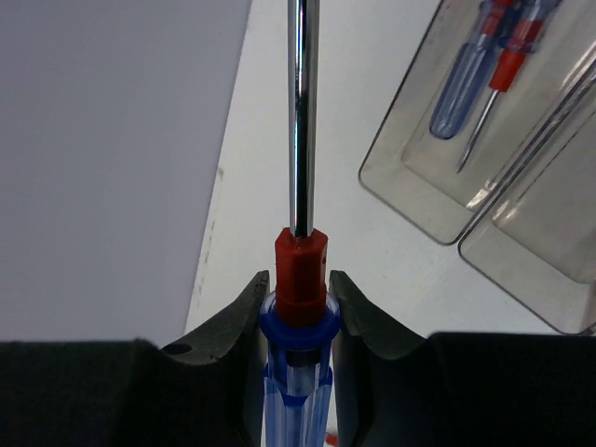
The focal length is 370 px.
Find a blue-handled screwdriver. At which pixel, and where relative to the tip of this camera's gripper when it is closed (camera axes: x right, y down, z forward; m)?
(300, 265), offset (0.001, -0.013, -0.057)

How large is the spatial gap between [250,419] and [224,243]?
41.9 centimetres

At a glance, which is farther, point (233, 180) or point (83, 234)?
point (233, 180)

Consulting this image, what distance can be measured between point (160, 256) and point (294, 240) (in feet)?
1.411

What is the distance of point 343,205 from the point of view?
1.116ft

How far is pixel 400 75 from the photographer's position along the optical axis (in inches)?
10.44

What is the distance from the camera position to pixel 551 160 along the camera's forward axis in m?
0.221

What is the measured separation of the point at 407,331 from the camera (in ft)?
0.285

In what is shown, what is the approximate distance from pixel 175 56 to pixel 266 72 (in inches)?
3.24

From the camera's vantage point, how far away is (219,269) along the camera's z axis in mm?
525

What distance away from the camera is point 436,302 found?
30.9 cm

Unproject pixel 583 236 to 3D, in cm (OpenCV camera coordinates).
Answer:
(17.3, 0.6, 22.3)

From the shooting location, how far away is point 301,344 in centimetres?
9.5

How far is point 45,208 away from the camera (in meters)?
0.320

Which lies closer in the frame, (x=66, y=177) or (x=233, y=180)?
(x=66, y=177)

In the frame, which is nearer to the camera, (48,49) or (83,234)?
(48,49)

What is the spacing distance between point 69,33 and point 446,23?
9.80 inches

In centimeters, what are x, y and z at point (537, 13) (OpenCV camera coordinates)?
(12.4, -11.2, 19.1)
